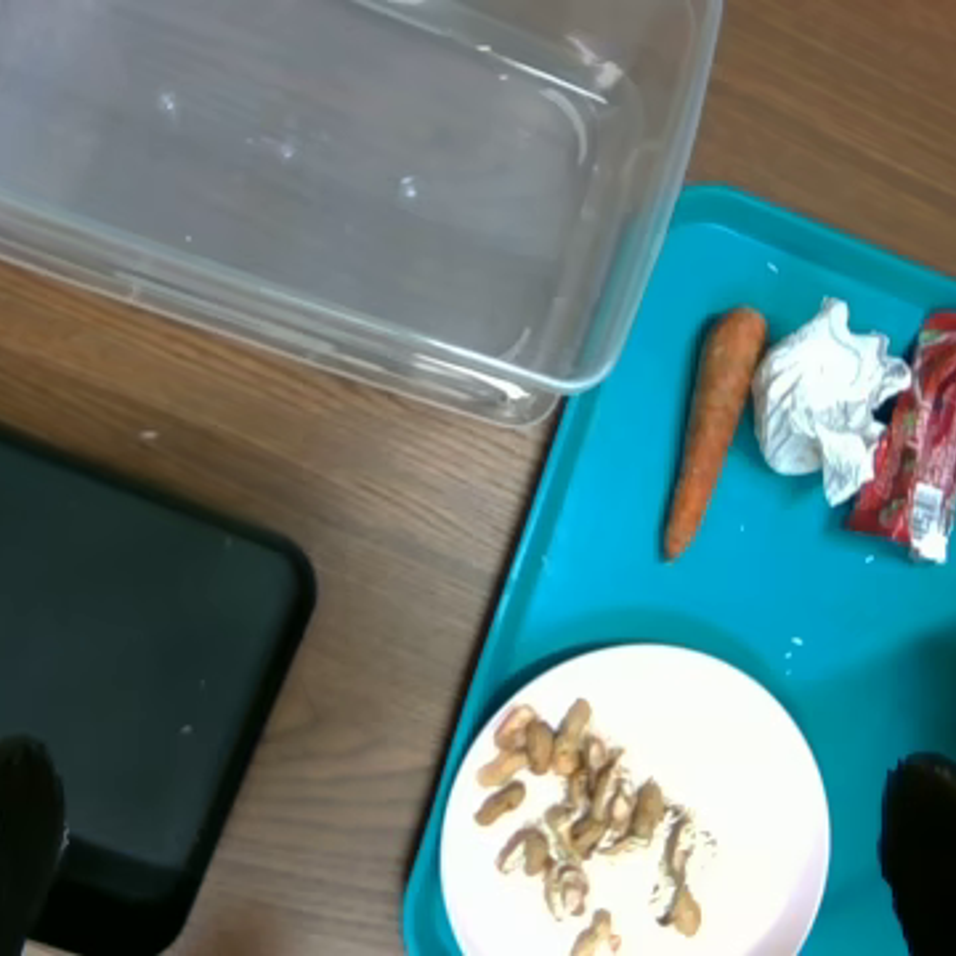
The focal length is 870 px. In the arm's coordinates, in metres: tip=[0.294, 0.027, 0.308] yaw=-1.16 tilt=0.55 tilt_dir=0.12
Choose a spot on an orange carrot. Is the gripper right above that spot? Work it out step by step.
Orange carrot: pixel (734, 343)
Where the gripper would land: (358, 596)
Gap right in the picture ≈ 0.174 m
Gap up in the picture ≈ 0.121 m
Picture right, in the arm's axes = (cos(yaw), sin(yaw)) = (cos(-1.16), sin(-1.16)) = (0.399, -0.917)
Picture up, in the arm's axes = (-sin(yaw), cos(yaw)) = (0.917, 0.399)
Move = gap right × picture right + gap up × picture up = 0.174 × (0.399, -0.917) + 0.121 × (0.917, 0.399) = (0.180, -0.111) m
New position = tip + move = (0.294, 0.027) + (0.180, -0.111) = (0.474, -0.084) m
Length of the move = √(0.180² + (-0.111)²) = 0.211 m
Lined up (within 0.02 m)? 0.211 ≥ 0.02, so no
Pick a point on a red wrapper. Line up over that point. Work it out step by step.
Red wrapper: pixel (906, 503)
Where the gripper would land: (358, 596)
Gap right in the picture ≈ 0.263 m
Gap up in the picture ≈ 0.046 m
Picture right, in the arm's axes = (cos(yaw), sin(yaw)) = (cos(-1.16), sin(-1.16)) = (0.399, -0.917)
Picture up, in the arm's axes = (-sin(yaw), cos(yaw)) = (0.917, 0.399)
Move = gap right × picture right + gap up × picture up = 0.263 × (0.399, -0.917) + 0.046 × (0.917, 0.399) = (0.147, -0.223) m
New position = tip + move = (0.294, 0.027) + (0.147, -0.223) = (0.441, -0.196) m
Length of the move = √(0.147² + (-0.223)²) = 0.267 m
Already lined up (within 0.02 m)? 0.267 ≥ 0.02, so no
